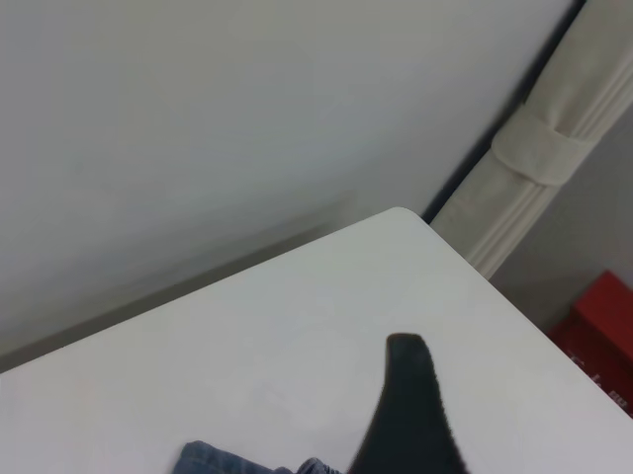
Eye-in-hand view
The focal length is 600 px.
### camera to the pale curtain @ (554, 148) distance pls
47.0 inches.

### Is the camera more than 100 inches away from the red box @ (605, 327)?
No.

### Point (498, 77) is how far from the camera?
40.8 inches.

